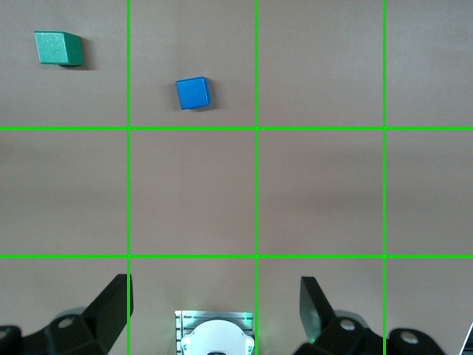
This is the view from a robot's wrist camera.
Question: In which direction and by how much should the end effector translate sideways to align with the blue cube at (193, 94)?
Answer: 2.6 in to the left

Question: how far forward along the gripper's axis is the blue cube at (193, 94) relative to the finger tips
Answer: 14.2 in

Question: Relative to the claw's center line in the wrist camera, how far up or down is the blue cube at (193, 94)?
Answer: 6.6 in up

